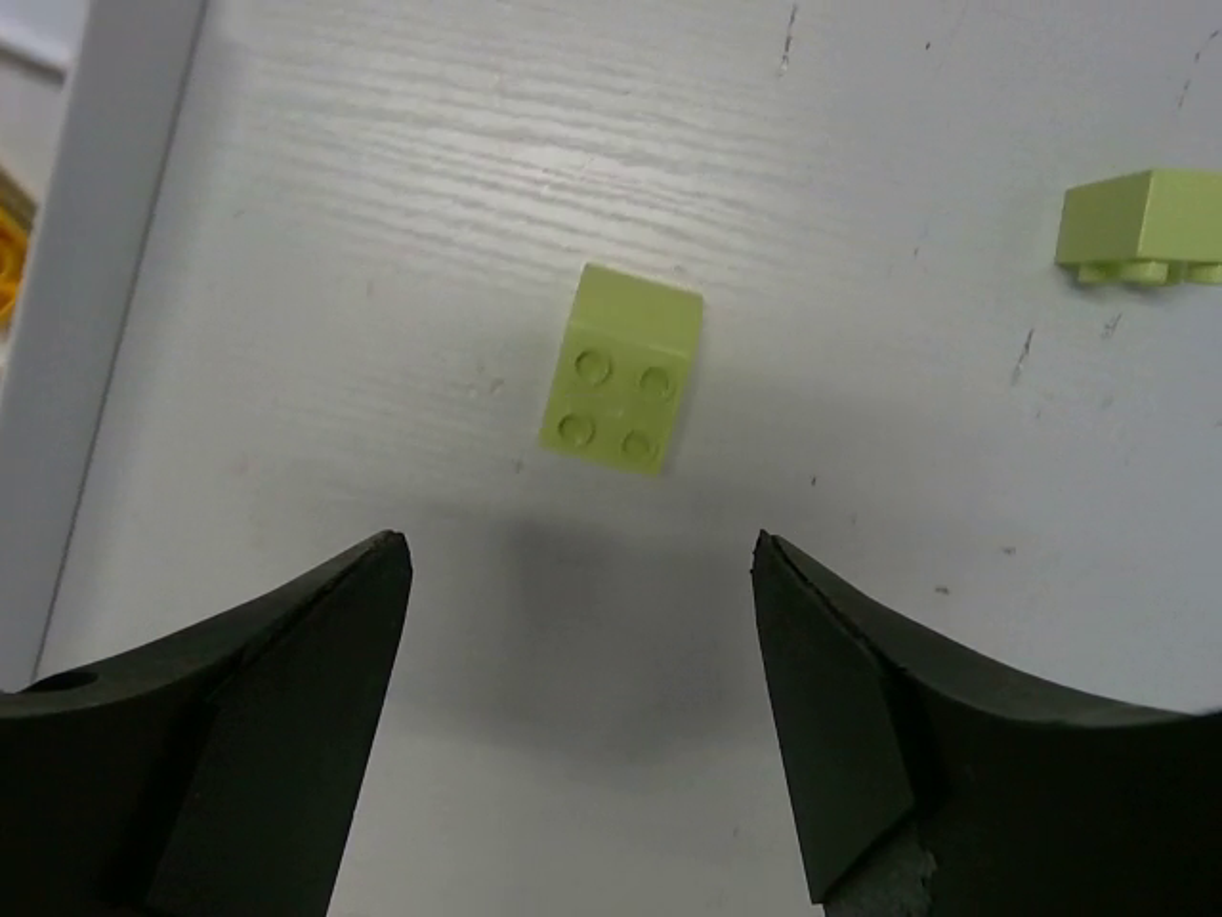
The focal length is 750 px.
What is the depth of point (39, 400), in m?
0.17
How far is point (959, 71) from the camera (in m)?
0.19
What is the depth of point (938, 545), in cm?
21.3
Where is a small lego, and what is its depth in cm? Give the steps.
Position in the image: (1148, 228)
Endpoints: (1138, 174), (1138, 283)
Size in pixels = 283 - 174 = 109 px
Real size: about 2.4 cm
Distance from the camera = focal length * real size / size in pixels = 750 * 2.4 / 109 = 16.5 cm
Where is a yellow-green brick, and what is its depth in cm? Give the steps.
Position in the image: (631, 344)
Endpoints: (598, 461), (647, 280)
Size in pixels = sqrt((647 - 598)^2 + (461 - 280)^2) = 188 px
Real size: about 4.7 cm
Distance from the camera = focal length * real size / size in pixels = 750 * 4.7 / 188 = 18.8 cm
